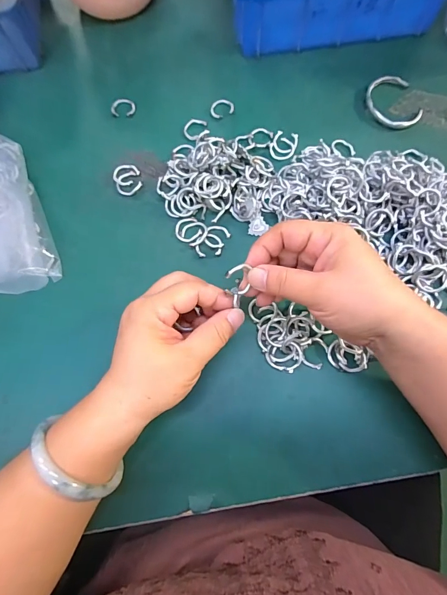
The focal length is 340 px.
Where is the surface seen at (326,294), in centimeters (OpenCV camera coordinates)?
(6.5, -0.2, 21.1)

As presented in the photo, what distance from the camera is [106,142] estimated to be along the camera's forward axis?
36.5cm

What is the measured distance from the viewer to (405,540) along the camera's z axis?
0.365 meters

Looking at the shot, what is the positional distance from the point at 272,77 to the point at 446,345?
0.338 m

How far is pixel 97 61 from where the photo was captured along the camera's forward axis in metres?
0.399

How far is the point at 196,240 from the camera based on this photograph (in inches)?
12.75

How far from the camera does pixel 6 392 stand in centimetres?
29.1

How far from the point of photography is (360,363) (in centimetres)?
28.5

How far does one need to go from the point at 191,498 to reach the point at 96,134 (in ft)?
1.215

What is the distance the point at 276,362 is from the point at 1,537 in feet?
0.717

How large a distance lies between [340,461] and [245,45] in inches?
17.09

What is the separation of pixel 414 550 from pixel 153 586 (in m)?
0.312

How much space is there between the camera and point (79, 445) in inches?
8.31

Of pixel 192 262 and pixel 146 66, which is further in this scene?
pixel 146 66

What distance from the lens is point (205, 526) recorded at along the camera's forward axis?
0.292m

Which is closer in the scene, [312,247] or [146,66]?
[312,247]

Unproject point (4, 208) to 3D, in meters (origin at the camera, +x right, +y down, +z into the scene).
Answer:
(-0.198, -0.080, 0.303)

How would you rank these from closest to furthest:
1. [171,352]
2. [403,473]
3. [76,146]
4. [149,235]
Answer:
[171,352] < [403,473] < [149,235] < [76,146]

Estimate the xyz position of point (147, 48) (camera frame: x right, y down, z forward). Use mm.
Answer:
(-91, -298, 402)

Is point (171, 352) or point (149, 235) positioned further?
point (149, 235)

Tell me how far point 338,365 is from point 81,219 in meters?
0.281

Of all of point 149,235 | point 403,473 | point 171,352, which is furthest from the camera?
point 149,235

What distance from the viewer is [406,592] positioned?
0.187 metres
